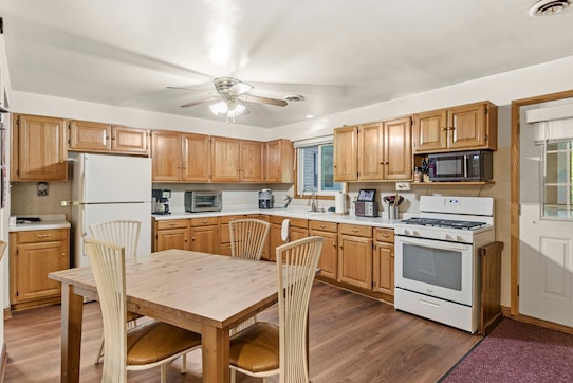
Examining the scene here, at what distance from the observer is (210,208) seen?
207 inches

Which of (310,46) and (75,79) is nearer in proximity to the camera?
(310,46)

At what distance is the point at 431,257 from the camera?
3163 millimetres

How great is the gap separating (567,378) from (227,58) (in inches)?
137

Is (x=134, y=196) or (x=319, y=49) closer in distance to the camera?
(x=319, y=49)

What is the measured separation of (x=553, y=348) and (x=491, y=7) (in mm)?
2617

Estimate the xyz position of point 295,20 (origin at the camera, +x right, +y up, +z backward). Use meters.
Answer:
(0.06, 1.14, -2.27)

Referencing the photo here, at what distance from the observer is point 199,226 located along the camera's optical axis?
4.78m

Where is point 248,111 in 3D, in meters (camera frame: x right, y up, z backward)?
(-0.51, 1.10, -4.68)

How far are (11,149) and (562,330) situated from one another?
19.1 ft

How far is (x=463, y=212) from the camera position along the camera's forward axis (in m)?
3.48

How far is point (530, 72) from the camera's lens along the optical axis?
3.05 m

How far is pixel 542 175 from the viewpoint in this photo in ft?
9.98

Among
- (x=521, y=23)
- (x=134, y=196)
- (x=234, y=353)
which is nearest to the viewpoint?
(x=234, y=353)

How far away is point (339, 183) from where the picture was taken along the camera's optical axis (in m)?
5.06

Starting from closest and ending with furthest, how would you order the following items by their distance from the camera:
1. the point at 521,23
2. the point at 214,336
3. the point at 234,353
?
the point at 214,336, the point at 234,353, the point at 521,23

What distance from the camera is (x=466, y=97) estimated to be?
11.5 ft

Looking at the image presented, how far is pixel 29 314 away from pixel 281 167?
3.69 metres

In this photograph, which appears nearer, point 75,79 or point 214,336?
point 214,336

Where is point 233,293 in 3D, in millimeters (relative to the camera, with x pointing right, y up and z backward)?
(-278, -536, -1764)

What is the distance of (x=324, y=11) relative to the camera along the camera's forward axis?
215 centimetres

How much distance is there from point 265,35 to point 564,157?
283 centimetres

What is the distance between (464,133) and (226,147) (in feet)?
11.3
